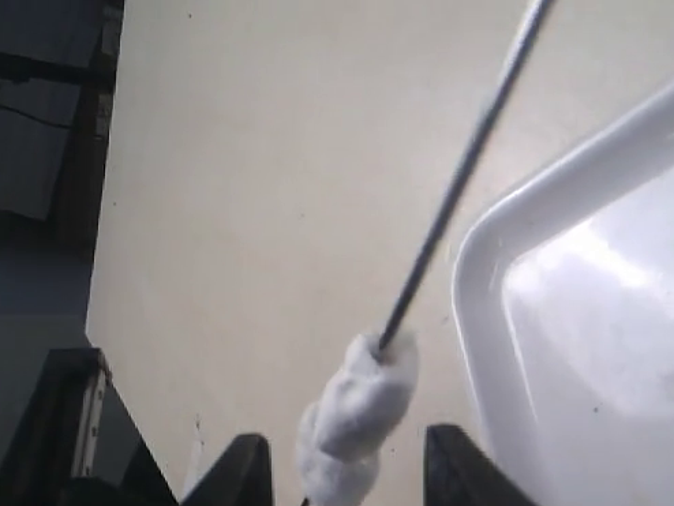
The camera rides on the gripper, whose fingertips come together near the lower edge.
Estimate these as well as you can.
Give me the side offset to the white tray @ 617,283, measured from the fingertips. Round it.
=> For the white tray @ 617,283: 8 cm right.
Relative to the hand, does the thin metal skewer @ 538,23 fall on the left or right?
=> Should be right.
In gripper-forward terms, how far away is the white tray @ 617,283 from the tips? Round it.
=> Looks like 9 cm.
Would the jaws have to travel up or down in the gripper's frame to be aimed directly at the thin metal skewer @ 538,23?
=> Move the gripper up.
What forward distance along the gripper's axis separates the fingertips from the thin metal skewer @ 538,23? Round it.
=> Approx. 14 cm.
